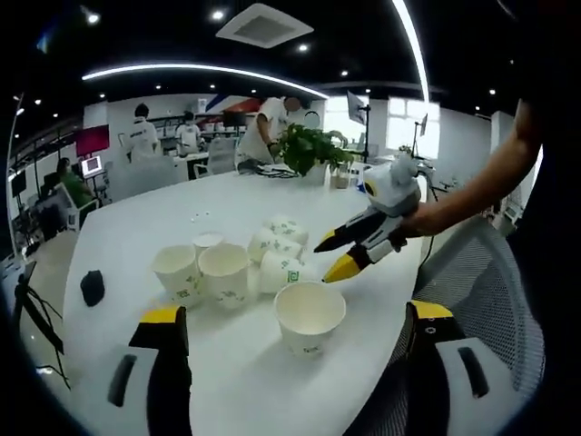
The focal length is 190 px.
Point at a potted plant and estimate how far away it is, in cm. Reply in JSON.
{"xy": [307, 149], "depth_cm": 81.7}
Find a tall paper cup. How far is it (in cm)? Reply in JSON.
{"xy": [265, 241], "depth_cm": 33.5}
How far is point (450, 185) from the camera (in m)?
3.477
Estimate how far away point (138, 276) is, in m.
0.286
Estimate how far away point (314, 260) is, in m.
0.387
